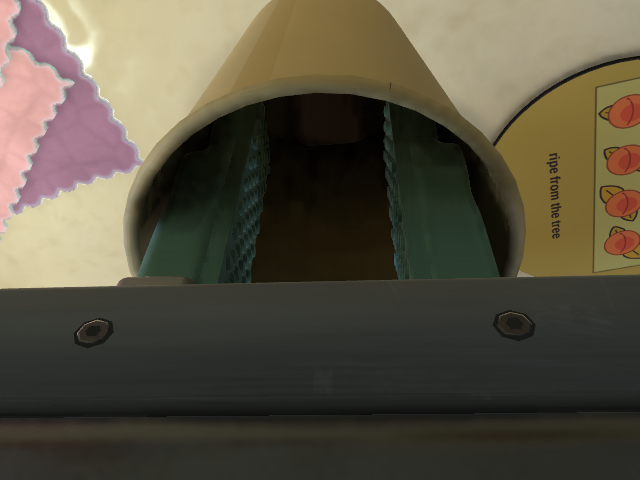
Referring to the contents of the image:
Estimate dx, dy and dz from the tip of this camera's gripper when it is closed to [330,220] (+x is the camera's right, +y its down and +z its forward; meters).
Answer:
(0.002, 0.025, 0.016)

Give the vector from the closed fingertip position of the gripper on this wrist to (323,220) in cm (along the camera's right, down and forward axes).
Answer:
(-0.1, 2.5, 1.6)

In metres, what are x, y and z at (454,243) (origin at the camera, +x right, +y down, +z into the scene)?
(0.023, 0.001, 0.103)

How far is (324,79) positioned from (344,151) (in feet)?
0.344

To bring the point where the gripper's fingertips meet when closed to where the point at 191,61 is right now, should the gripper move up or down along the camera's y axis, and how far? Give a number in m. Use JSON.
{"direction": "up", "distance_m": 0.064}

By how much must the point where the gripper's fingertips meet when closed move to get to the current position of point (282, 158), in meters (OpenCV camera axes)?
(-0.013, 0.005, 0.031)

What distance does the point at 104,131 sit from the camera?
13.66 inches

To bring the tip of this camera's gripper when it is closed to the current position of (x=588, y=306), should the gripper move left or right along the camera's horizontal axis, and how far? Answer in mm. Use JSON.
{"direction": "right", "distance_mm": 31}

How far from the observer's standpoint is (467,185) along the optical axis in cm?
11.7

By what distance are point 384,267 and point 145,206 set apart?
68 millimetres

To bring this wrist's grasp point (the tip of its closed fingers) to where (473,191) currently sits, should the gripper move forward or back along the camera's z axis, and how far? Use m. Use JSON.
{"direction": "back", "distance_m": 0.027}

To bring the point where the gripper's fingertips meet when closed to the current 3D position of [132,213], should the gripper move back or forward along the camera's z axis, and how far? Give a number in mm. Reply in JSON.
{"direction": "back", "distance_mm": 52}

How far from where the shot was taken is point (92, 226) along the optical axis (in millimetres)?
394

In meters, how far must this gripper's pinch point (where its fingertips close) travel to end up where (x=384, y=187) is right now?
0.029

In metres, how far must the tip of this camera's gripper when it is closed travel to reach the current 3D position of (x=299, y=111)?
0.019

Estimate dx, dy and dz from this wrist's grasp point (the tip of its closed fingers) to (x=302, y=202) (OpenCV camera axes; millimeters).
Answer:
(-7, 19, 21)

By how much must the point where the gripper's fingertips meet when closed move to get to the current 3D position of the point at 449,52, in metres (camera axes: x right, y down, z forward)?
(0.065, -0.066, 0.153)

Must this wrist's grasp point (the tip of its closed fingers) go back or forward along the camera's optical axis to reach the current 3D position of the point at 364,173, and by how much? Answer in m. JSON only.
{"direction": "forward", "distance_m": 0.026}

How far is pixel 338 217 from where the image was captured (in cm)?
17.8

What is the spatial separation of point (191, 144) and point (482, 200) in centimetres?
6.7
